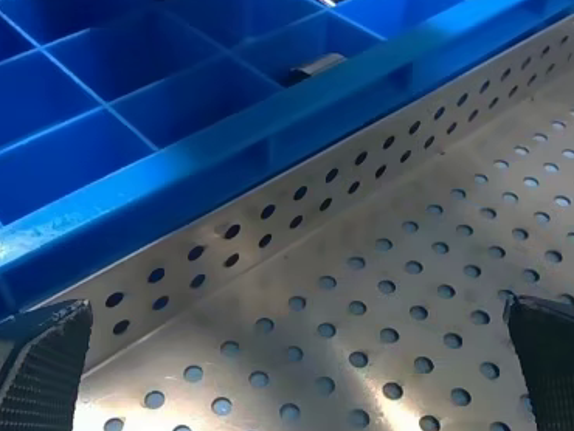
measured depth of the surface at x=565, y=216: 256mm
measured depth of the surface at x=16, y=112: 241mm
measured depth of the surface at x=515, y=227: 250mm
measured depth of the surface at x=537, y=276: 233mm
